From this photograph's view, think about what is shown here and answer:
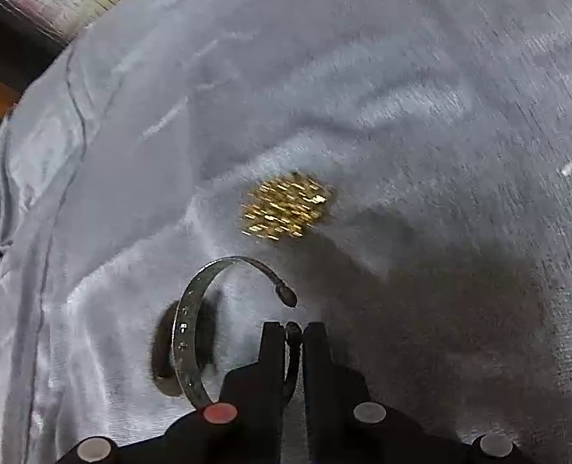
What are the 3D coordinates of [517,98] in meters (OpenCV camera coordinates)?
(0.089, -0.051, 0.133)

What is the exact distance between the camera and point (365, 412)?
8.0 centimetres

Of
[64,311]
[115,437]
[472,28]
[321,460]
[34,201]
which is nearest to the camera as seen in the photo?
[321,460]

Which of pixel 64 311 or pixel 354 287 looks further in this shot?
pixel 64 311

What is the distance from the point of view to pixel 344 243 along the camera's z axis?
0.499ft

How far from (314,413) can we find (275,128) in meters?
0.16

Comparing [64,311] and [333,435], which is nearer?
[333,435]

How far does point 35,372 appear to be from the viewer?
1.046ft

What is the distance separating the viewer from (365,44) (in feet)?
0.64

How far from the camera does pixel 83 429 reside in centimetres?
22.5

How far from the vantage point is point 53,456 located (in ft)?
0.79

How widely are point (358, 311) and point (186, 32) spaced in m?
0.37

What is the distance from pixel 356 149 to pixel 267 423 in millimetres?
121

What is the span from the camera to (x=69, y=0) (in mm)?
795

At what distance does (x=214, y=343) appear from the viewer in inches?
6.81

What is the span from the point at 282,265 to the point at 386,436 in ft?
0.32

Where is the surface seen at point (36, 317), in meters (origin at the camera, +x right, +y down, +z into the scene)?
(-0.256, 0.088, 0.356)

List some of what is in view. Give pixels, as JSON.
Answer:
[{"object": "silver cuff bangle", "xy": [186, 343]}]
